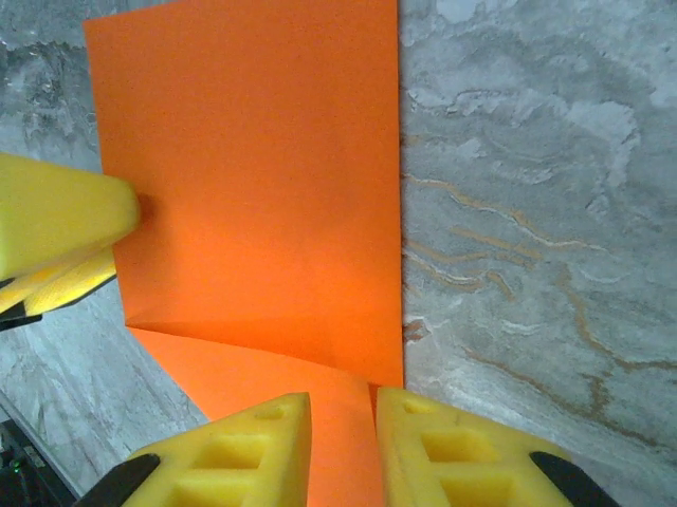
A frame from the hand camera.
Check if the surface at column 180, row 56 is closer to camera than the surface at column 598, row 277. Answer in JSON. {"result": false}
Compare the depth of the surface at column 219, row 137 and the surface at column 44, row 236; which is closer to the camera? Answer in JSON. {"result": "surface at column 44, row 236"}
Say which is more distant from the camera: the surface at column 556, row 290 or the surface at column 25, row 390. Answer in JSON. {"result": "surface at column 25, row 390"}
depth from camera for the surface at column 152, row 51
I need it in cm. Round it. Answer in JSON. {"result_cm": 14}
